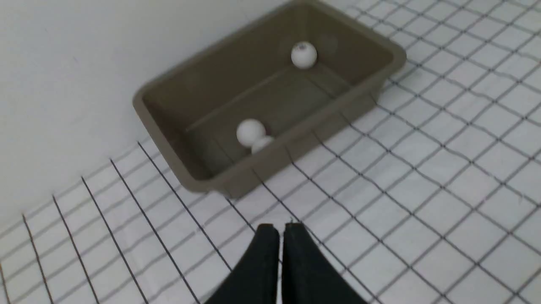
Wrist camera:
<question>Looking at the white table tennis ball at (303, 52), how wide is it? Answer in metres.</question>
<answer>0.040 metres.</answer>
